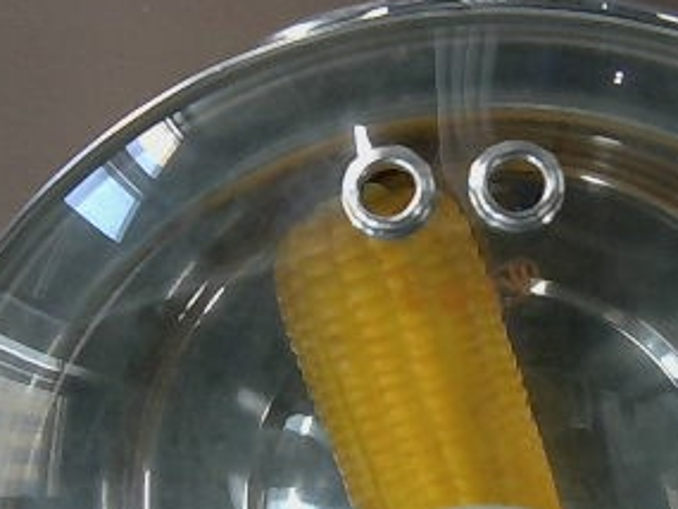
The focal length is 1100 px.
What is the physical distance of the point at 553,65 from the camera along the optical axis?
0.667ft

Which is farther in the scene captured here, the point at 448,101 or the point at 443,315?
the point at 443,315

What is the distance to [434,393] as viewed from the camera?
0.24 metres

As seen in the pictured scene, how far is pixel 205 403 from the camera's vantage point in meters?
0.28

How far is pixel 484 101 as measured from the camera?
20.9cm

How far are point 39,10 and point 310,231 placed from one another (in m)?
0.15

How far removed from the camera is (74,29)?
350 millimetres

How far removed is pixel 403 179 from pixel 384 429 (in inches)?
2.22

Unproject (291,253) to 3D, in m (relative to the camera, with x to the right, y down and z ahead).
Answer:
(-0.011, 0.000, 0.251)

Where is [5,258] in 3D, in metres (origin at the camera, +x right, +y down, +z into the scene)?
(-0.062, 0.001, 0.213)

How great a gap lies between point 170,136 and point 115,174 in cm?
1.3

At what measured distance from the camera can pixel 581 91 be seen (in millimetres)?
204

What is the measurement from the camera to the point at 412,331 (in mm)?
241

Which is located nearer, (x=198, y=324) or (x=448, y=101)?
(x=448, y=101)

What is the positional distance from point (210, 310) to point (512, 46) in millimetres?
98

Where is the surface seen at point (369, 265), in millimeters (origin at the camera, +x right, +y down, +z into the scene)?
(7, 2, 242)

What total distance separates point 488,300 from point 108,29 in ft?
0.53

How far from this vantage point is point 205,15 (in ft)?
1.13

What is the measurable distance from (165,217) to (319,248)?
0.132 ft

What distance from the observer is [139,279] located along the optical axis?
0.23 metres
